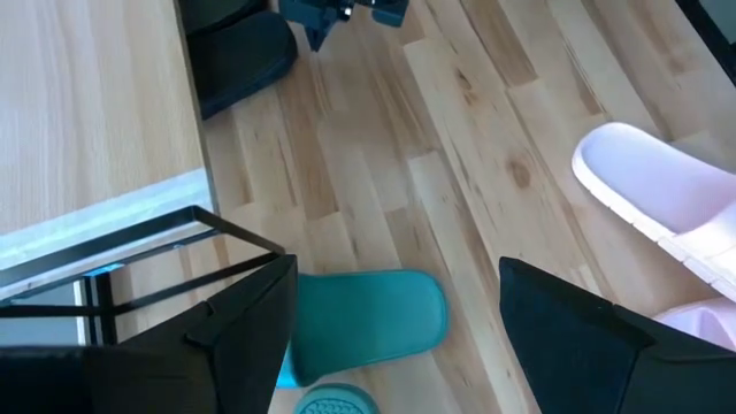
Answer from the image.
Suppose the robot spins its wrist half a turn around the camera's viewing axis. Would the pink slide near (668,191) then appear left or right of the teal slide near (372,314)?
left

Which side of the pink slide near (668,191), left or right in the image, would need padding to protect it from a sideways knock against the teal slide near (372,314)?
left

